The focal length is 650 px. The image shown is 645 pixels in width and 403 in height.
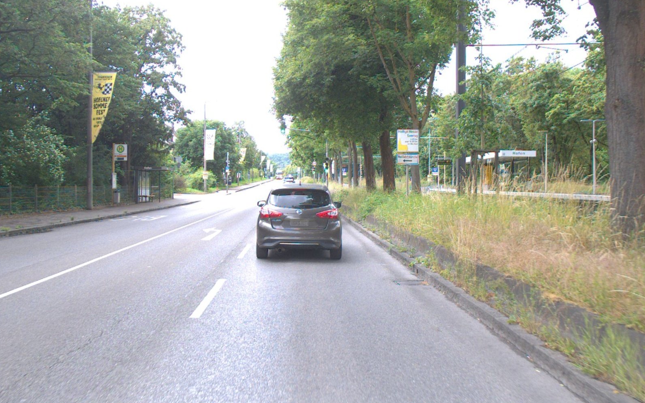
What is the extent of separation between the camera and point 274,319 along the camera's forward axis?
7.39 meters

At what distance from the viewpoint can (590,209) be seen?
10.9 metres

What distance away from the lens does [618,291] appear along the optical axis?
5715 mm

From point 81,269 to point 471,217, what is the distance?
6.92 m

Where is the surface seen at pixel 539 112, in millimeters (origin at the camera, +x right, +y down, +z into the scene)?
(16093, -6282, 48585)

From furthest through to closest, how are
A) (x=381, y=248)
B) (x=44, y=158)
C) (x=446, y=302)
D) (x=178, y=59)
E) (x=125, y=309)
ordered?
(x=178, y=59)
(x=44, y=158)
(x=381, y=248)
(x=446, y=302)
(x=125, y=309)

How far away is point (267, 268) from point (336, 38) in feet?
40.4

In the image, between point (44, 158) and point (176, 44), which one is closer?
point (44, 158)

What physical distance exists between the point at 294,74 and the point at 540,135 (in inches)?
1275

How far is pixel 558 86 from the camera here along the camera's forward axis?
159ft

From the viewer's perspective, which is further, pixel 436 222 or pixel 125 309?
pixel 436 222

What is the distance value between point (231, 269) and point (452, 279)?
3.97 m

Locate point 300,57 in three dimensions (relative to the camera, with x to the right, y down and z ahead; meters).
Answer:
(-0.88, -5.34, 25.30)

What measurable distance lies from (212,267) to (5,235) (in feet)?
32.2

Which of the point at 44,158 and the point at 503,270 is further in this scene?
the point at 44,158

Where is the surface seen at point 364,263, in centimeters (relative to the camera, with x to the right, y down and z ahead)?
(81, 116, 1283)

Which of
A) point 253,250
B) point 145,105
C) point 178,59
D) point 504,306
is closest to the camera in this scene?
point 504,306

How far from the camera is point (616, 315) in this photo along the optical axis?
5546mm

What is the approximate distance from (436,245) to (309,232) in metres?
2.41

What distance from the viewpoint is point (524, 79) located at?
53109 millimetres

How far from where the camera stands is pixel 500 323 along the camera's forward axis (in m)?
7.06

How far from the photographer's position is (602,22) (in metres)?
9.80

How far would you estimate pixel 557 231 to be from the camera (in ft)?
32.2
